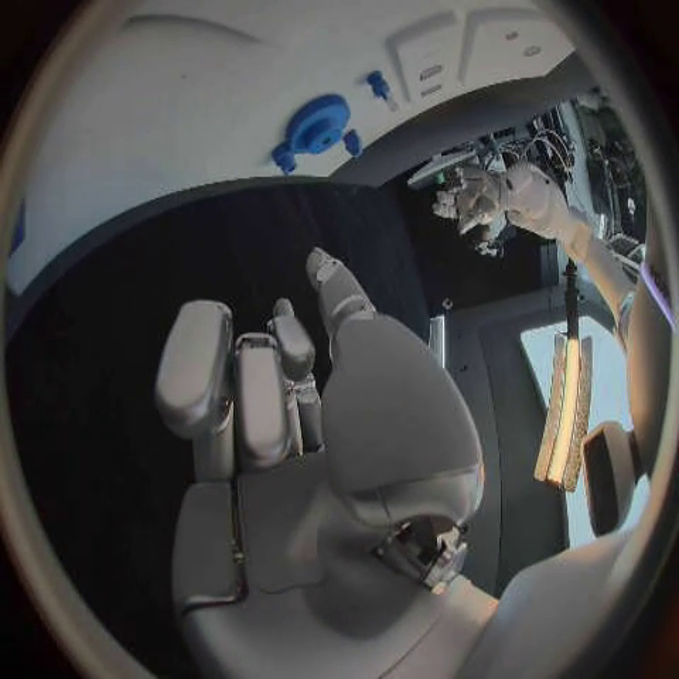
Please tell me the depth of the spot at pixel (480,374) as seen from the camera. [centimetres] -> 173.4 cm
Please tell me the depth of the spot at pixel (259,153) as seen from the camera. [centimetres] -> 13.6 cm
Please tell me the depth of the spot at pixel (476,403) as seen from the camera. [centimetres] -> 157.8 cm
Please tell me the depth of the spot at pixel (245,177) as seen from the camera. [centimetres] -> 16.1 cm
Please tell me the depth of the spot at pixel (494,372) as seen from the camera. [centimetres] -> 163.3 cm
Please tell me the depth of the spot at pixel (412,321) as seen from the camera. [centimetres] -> 184.5 cm
